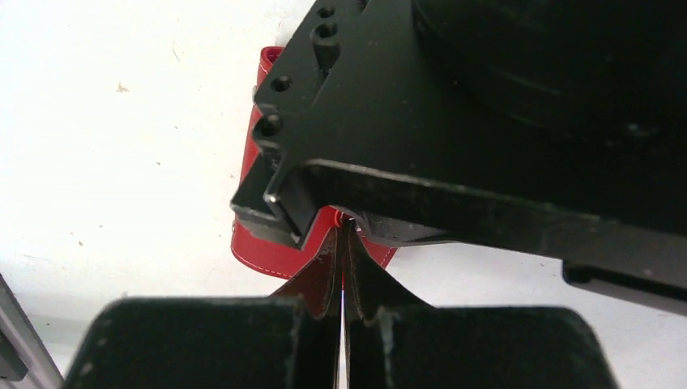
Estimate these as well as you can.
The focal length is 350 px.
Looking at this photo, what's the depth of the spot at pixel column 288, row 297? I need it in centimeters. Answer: 7.8 centimeters from the camera.
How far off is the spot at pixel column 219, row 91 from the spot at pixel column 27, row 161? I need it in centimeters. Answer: I'd say 10.4 centimeters.
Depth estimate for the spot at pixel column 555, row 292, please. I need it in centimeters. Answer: Close to 21.9 centimeters.
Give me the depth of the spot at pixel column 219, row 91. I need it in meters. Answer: Its depth is about 0.133 meters.
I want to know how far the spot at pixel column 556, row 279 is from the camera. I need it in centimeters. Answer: 21.0 centimeters.
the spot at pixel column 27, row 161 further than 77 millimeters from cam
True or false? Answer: true
